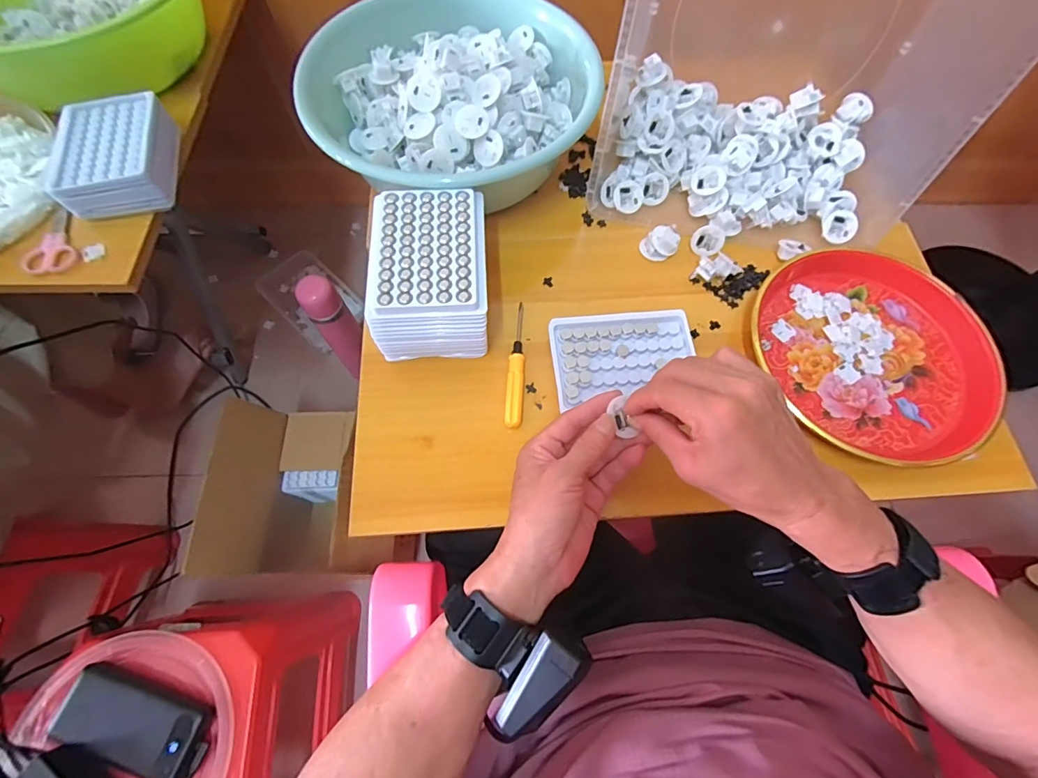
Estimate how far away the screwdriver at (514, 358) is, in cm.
42.7
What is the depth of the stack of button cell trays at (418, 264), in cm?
41.7
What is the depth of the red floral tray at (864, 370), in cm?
43.9
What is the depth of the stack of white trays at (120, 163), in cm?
48.8
